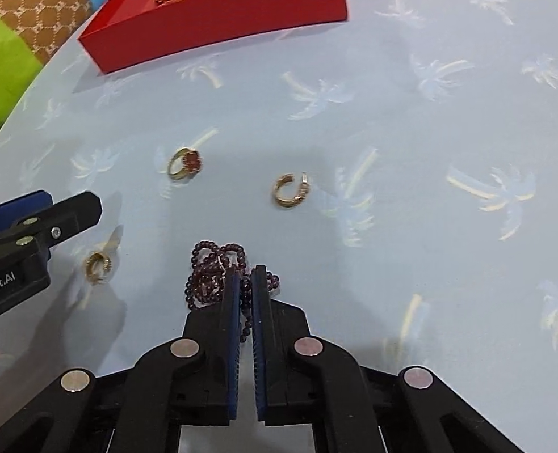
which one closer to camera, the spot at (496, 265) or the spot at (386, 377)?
It's the spot at (386, 377).

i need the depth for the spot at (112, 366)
It's about 16.0 centimetres away.

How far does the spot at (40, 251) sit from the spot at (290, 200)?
Roughly 12.0 centimetres in a straight line.

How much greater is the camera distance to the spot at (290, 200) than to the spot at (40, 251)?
I'd say 7.4 centimetres.

